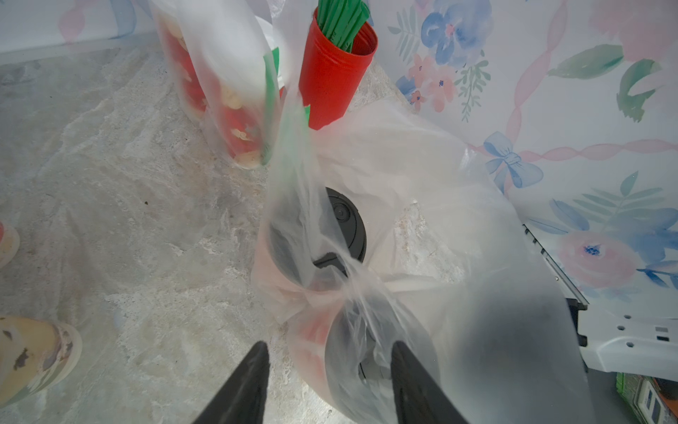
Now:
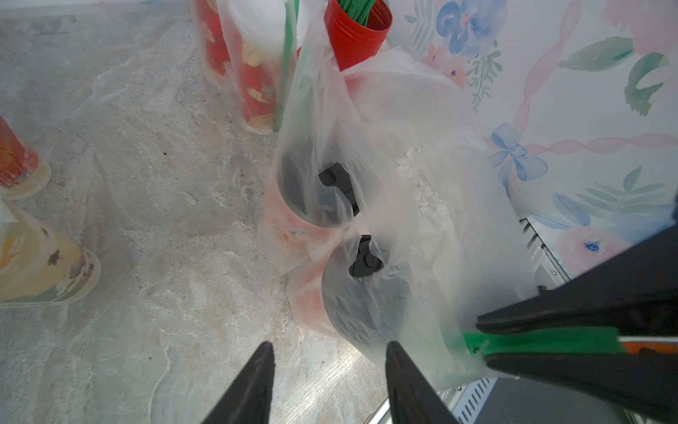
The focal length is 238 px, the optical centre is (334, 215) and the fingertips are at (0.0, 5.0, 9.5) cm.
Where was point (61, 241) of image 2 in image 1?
[30, 333]
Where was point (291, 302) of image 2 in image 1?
[292, 351]
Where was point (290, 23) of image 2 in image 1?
[270, 73]
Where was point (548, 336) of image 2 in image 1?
out of view
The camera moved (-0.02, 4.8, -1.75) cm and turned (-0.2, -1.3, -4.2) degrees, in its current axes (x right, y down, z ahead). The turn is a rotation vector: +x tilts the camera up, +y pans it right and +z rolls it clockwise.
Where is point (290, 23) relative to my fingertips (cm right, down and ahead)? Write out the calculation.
Same point in image 1: (270, 73)
Lens distortion: small, but non-square pixels can throw off triangulation
Depth by eye ≈ 21.1 cm
Right of the camera ≈ -3.9 cm
Down from the camera ≈ -16.0 cm
Offset = (right, down, depth) - fingertips = (-3.9, -16.0, 21.1) - (0.0, 5.0, 9.5) = (-3.9, -21.0, 11.6) cm
Would closing now pinch that exact spot? no
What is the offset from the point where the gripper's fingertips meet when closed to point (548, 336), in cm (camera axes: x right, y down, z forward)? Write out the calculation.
Same point in image 1: out of view, so can't triangulate
Depth by eye ≈ 9.6 cm
Right of the camera ≈ 8.7 cm
Down from the camera ≈ 4.6 cm
Offset = (right, down, depth) - fingertips = (8.7, 4.6, 9.6) - (0.0, 5.0, 9.5) = (8.7, -0.4, 0.1) cm
Would closing now pinch that exact spot? no
